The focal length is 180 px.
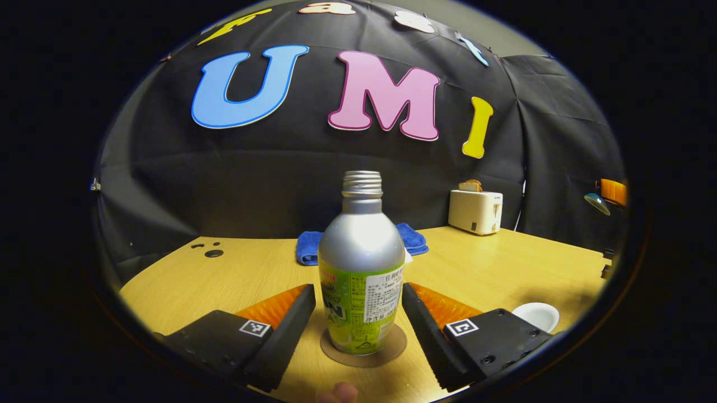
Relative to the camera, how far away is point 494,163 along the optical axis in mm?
621

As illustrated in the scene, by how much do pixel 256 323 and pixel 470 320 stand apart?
0.119 meters

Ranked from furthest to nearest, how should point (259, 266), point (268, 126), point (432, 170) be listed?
1. point (432, 170)
2. point (268, 126)
3. point (259, 266)

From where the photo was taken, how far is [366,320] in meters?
0.104

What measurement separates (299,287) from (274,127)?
0.421 m

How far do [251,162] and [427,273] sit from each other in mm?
494

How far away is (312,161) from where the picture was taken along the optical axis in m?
0.437

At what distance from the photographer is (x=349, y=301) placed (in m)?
0.103

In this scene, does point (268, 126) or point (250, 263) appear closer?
point (250, 263)

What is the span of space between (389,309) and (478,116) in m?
0.794

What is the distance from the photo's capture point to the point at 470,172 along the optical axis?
60.1cm

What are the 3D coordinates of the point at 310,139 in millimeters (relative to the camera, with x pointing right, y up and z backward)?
(-130, 187, -417)

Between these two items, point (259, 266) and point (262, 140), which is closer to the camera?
point (259, 266)

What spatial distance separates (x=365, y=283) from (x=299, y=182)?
0.401 m

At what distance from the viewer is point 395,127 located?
0.461 meters

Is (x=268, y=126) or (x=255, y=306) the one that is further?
(x=268, y=126)

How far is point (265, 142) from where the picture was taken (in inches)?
15.16

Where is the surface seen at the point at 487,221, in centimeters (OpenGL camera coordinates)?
(43.0, -6.6, -51.5)

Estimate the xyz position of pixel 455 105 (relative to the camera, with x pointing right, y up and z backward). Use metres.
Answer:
(0.340, 0.412, -0.498)

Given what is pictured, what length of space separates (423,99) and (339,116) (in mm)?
278

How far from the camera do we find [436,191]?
0.583 metres

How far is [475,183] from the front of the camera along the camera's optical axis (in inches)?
22.84

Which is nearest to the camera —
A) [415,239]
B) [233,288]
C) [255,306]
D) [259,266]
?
[255,306]
